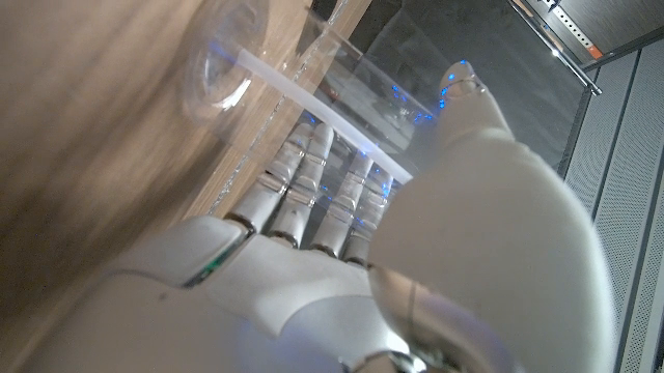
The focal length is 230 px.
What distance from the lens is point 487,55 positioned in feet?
2.55

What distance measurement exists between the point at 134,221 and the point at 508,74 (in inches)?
41.38

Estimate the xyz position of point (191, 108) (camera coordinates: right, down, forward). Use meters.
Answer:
(-0.063, -0.035, 0.101)

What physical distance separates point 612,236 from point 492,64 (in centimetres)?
118.3

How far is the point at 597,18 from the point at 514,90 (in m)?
1.71

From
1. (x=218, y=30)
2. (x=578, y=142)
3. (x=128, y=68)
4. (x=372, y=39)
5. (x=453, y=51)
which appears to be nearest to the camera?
(x=128, y=68)

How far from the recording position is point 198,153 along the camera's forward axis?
0.452 ft

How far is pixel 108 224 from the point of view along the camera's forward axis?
9.5 centimetres

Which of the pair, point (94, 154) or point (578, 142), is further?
point (578, 142)

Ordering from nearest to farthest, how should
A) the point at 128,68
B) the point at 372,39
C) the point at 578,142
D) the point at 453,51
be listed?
the point at 128,68 < the point at 372,39 < the point at 453,51 < the point at 578,142

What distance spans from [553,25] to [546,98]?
5.254 ft

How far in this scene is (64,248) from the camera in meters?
0.08

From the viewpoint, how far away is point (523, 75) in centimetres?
81.7

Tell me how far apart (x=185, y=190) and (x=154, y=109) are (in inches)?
3.01

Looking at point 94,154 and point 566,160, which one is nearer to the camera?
point 94,154

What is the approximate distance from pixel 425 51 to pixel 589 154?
1624 millimetres

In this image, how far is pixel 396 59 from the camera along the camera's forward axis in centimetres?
64.8

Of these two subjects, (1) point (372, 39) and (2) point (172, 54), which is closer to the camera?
(2) point (172, 54)

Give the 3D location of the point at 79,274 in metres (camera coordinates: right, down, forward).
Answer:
(-0.106, 0.030, 0.096)

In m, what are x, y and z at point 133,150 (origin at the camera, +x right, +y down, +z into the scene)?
(-0.074, -0.015, 0.085)

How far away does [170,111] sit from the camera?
0.09 meters

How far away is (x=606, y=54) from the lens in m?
1.78

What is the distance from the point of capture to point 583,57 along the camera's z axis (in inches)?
73.23
